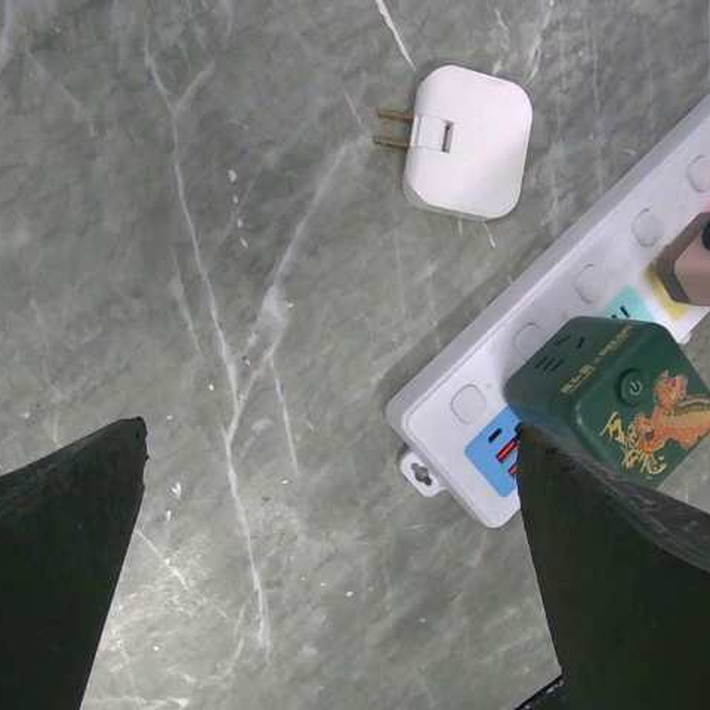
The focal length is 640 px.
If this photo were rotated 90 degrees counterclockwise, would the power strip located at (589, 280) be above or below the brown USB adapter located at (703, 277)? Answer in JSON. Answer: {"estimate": "below"}
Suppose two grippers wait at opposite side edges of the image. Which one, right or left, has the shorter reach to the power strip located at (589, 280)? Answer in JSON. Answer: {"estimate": "right"}
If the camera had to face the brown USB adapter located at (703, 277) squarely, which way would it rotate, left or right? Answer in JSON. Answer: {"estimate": "right"}
